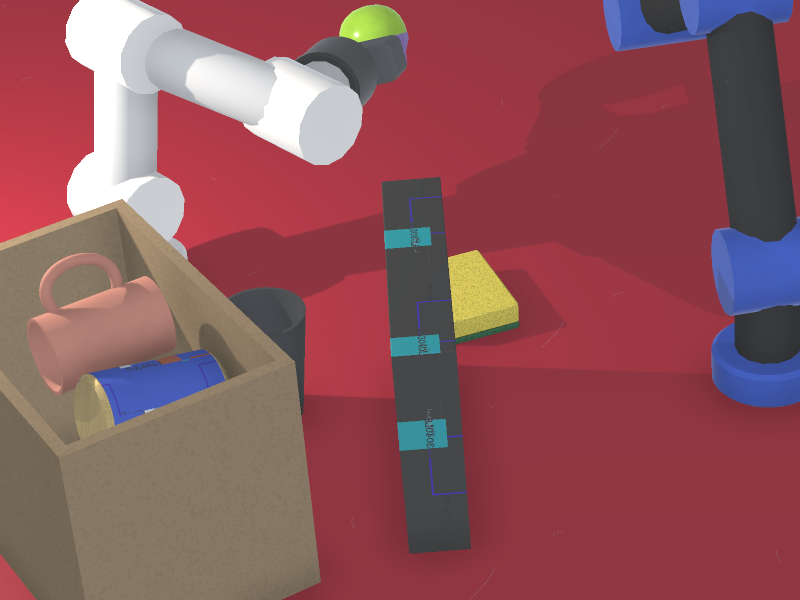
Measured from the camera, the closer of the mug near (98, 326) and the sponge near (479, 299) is the mug.
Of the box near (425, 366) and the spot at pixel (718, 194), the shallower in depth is the box near (425, 366).
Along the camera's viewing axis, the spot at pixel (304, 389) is 2.32 metres out.
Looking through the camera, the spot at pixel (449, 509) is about 2.09 metres away.
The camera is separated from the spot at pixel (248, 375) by 1.97 metres.
